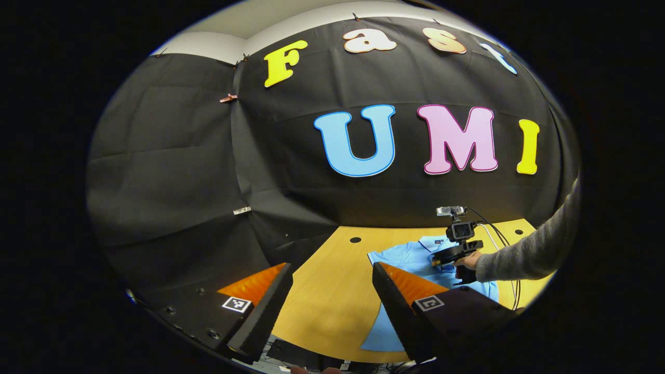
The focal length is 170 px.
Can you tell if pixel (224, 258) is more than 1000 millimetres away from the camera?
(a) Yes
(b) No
(b)
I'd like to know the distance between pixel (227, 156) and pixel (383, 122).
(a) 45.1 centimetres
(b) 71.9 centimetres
(b)
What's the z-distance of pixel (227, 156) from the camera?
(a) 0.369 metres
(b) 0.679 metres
(b)
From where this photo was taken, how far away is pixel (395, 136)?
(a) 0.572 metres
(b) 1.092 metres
(a)
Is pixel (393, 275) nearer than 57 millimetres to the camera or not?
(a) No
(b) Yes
(a)
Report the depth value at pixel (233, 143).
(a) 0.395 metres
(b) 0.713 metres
(b)
